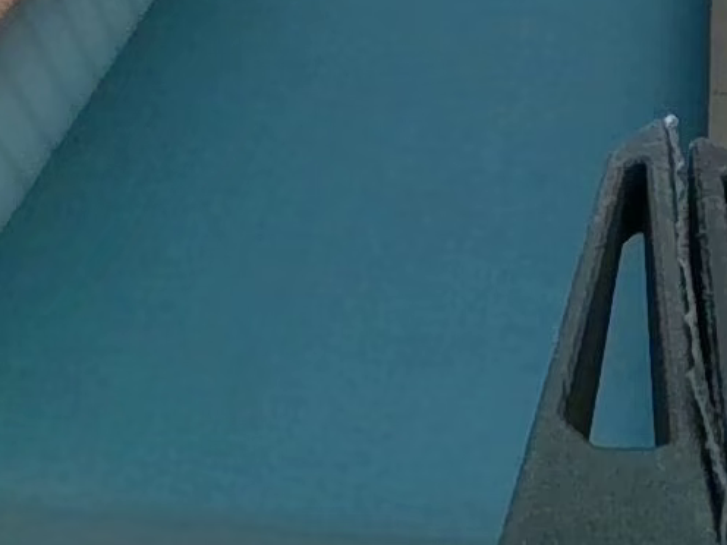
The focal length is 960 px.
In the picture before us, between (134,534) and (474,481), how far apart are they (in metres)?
0.230

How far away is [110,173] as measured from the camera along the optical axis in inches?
32.76

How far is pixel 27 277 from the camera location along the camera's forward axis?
782mm

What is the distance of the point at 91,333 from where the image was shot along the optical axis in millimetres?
737

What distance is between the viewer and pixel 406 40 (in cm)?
86.9

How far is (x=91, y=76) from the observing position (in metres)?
0.906

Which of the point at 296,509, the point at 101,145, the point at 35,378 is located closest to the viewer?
the point at 296,509

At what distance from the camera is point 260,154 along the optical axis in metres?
0.811

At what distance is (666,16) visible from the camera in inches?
32.62

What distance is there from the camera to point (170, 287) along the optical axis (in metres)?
0.746

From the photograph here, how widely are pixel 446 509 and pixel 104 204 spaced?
15.07 inches

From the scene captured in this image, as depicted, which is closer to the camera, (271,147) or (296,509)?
(296,509)

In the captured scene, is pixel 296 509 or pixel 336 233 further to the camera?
pixel 336 233

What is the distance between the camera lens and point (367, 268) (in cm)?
71.5

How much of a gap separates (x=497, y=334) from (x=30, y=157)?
1.375ft

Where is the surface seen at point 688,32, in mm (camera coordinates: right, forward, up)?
(295, 824, 220)

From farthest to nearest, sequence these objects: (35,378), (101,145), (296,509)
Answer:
1. (101,145)
2. (35,378)
3. (296,509)

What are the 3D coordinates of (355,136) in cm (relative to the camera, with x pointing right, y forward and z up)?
(-0.3, 80.2, 11.3)

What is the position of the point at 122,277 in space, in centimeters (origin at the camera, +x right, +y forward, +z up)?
(-16.9, 76.3, -0.1)

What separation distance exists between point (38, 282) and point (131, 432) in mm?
163

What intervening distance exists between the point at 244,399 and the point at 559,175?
28.3cm

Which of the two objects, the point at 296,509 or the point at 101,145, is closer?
the point at 296,509
